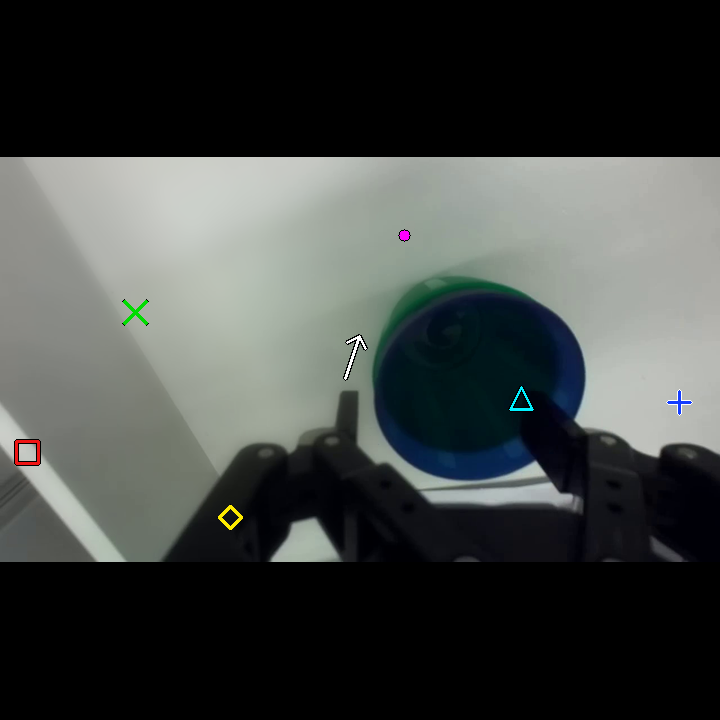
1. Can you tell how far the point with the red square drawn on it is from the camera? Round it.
Roughly 18 centimeters
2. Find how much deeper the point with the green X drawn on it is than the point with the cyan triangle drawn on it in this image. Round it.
Roughly 7 centimeters
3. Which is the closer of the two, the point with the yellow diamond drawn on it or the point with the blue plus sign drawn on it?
The point with the yellow diamond drawn on it
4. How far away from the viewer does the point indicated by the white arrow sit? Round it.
Roughly 25 centimeters
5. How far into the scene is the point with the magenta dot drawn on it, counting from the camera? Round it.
Roughly 23 centimeters
